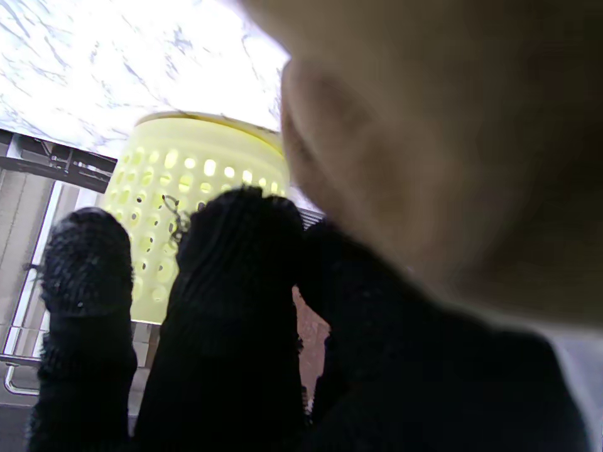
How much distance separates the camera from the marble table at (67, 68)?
The camera is 22.9 cm from the marble table at (67, 68).

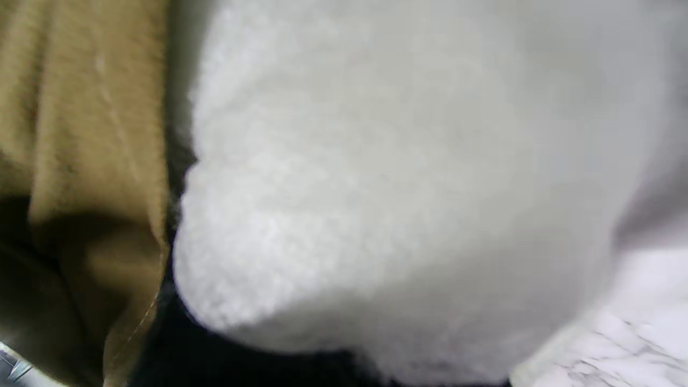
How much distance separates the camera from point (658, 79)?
The camera is 6.8 cm from point (658, 79).

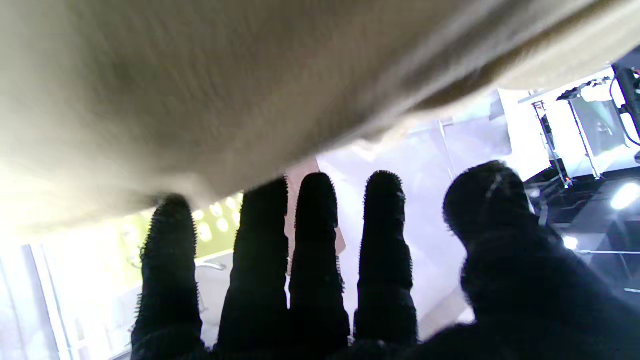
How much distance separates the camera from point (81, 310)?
The camera is 39.4 cm from point (81, 310).

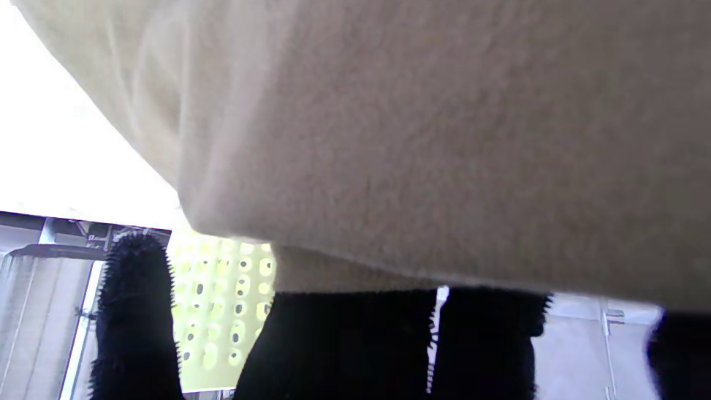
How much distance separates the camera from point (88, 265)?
The camera is 49.3 cm from point (88, 265).

